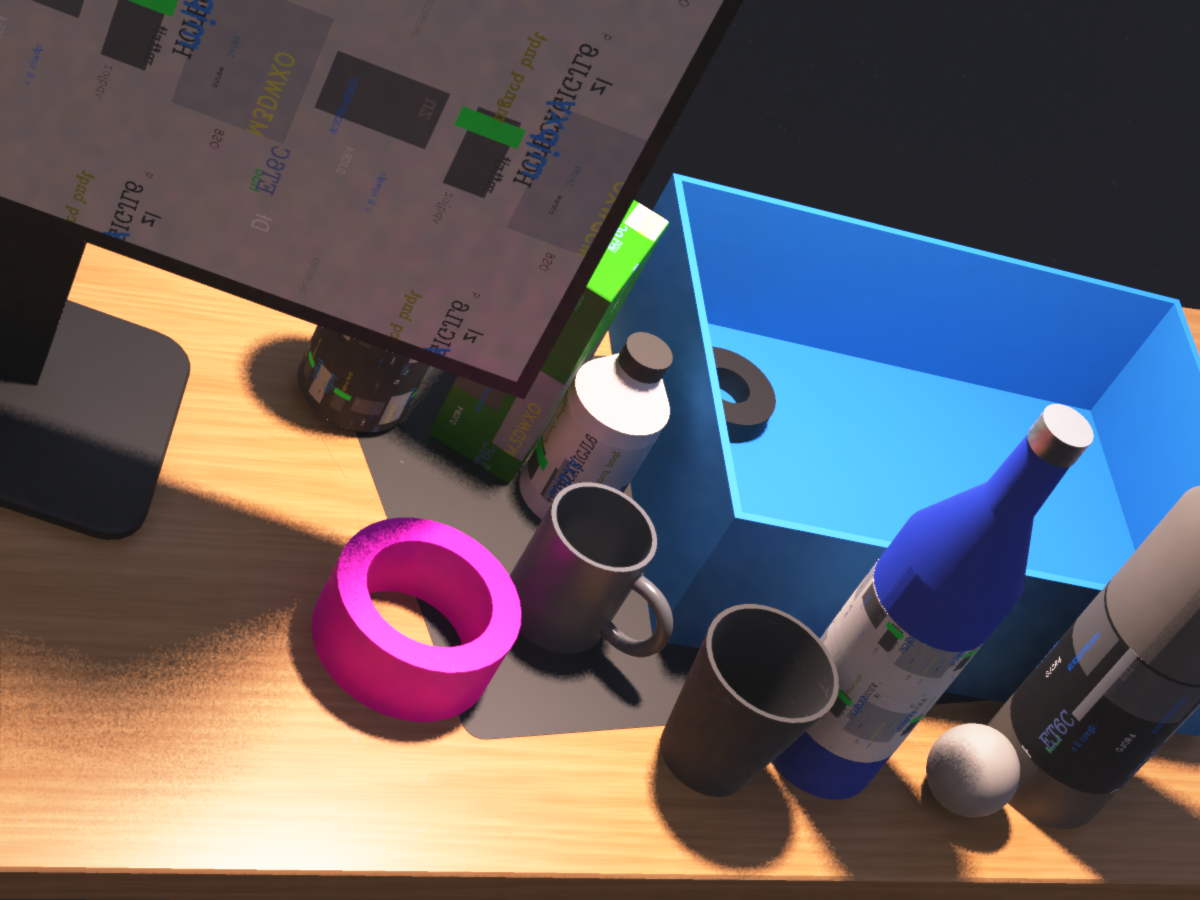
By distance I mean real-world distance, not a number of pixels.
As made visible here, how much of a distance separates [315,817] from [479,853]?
0.308ft

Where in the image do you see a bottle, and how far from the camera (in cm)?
(929, 610), 134.5 cm

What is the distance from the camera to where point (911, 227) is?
3.36m

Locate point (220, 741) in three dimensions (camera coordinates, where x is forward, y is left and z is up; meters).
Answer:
(1.317, 0.205, -0.157)

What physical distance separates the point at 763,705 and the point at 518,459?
22.0 cm

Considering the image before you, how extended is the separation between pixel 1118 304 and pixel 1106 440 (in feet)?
0.36

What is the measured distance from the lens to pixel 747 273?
5.517ft

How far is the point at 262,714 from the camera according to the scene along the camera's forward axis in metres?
1.34

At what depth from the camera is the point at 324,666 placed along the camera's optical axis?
54.24 inches

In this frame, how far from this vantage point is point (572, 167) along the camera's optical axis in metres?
1.27

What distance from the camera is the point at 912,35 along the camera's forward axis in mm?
3703

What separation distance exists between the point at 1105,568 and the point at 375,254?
2.107 ft

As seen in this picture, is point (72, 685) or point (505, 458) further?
point (505, 458)

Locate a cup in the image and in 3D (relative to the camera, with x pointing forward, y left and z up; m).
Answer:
[765,675], at (1.437, -0.098, -0.133)

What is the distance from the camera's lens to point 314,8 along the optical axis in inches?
47.69

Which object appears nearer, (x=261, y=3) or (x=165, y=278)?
(x=261, y=3)

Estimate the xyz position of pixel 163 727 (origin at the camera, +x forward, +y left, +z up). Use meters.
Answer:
(1.308, 0.234, -0.149)

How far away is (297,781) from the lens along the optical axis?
131.9 cm

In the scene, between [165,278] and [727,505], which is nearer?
[727,505]
